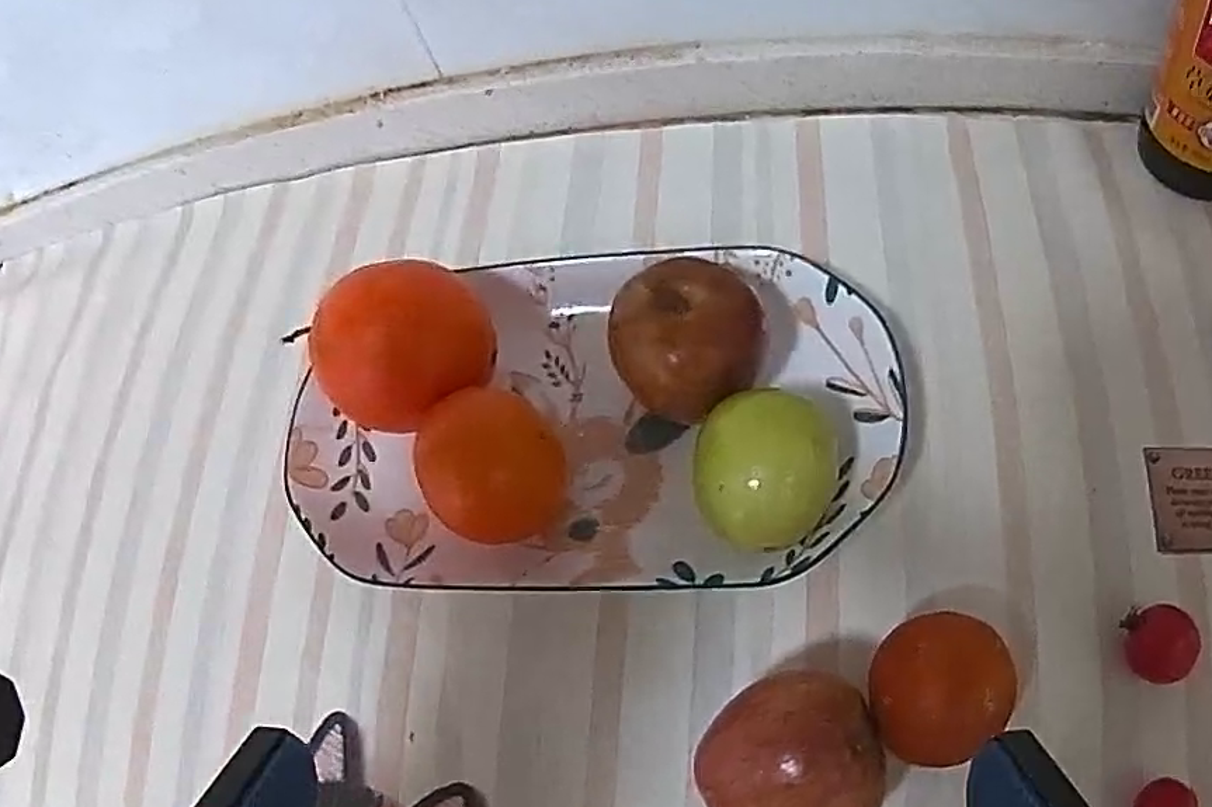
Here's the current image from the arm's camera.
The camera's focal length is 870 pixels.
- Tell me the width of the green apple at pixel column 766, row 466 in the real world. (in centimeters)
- I'd estimate 5.2 centimeters.
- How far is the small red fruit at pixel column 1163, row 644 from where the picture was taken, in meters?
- 0.285 meters or so.
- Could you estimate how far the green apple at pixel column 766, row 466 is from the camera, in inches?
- I'd estimate 12.1 inches.
